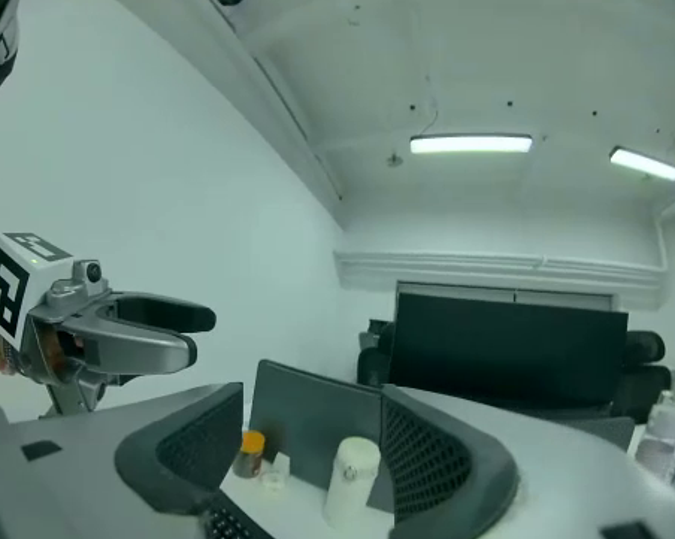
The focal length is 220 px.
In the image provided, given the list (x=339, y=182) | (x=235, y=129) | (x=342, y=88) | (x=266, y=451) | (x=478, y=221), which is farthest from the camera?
(x=339, y=182)

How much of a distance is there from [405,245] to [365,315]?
1.228 m

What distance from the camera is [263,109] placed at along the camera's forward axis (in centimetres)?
198.8

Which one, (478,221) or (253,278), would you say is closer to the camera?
(253,278)

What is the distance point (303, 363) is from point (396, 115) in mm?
3006

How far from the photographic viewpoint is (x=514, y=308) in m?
0.445

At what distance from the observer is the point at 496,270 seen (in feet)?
9.526

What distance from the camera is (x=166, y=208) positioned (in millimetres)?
953

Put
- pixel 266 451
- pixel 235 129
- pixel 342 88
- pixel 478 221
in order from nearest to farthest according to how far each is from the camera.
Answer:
pixel 266 451 < pixel 235 129 < pixel 342 88 < pixel 478 221

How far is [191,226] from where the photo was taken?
1.106m

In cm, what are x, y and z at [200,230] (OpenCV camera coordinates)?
(-79.0, -23.5, 116.5)

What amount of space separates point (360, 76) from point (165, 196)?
220.4 centimetres

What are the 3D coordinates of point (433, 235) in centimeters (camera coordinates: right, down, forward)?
(136.0, -48.3, 312.2)

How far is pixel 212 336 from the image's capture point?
1219mm

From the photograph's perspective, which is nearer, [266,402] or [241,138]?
[266,402]

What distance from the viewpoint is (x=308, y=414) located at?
41.1 cm

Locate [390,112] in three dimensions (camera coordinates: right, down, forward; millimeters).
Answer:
(648, -1788, 2325)

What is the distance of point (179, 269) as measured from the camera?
103.3 cm

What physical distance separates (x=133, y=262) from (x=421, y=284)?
3.484 meters

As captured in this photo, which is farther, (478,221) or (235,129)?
(478,221)

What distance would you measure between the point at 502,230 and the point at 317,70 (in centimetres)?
297.5

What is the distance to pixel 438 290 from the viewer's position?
11.007ft

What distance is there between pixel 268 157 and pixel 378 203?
215.3 centimetres
